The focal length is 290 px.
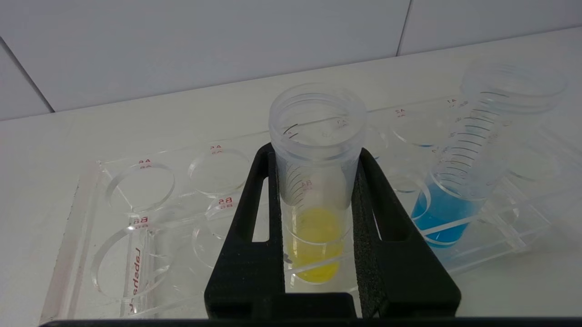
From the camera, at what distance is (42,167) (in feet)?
0.818

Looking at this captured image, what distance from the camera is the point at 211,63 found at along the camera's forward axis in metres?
0.305

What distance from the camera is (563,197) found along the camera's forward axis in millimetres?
214

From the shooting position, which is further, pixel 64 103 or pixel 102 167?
pixel 64 103

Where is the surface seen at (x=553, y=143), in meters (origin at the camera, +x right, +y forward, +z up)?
(0.231, 0.253, 0.016)

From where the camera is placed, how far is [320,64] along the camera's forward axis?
337 mm

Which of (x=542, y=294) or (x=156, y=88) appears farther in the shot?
(x=156, y=88)

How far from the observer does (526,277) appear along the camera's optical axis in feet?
0.575

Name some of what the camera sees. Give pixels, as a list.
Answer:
- clear rack (137, 218)

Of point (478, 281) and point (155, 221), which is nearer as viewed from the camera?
point (478, 281)

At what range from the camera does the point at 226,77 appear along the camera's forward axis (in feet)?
1.049

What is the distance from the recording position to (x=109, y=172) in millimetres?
244

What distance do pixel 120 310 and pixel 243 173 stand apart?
0.396 feet

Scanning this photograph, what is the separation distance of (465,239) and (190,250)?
182 mm

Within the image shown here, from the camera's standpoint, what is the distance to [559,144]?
251mm

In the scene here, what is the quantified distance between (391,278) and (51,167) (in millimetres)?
292

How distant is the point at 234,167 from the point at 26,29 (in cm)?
21.1

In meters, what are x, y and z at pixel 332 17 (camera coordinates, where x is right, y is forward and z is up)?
(0.046, 0.302, 0.148)
